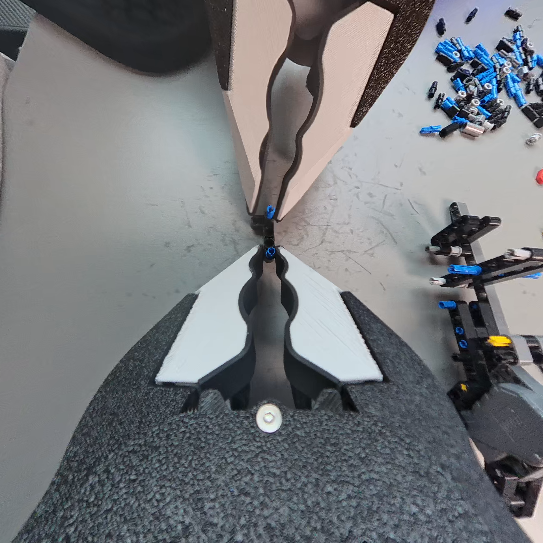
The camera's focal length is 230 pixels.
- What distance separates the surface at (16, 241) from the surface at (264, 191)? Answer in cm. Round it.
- Around 16 cm
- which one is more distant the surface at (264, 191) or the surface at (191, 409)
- The surface at (264, 191)
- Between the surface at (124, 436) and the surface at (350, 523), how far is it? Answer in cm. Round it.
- Around 5 cm
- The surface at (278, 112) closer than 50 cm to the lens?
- Yes
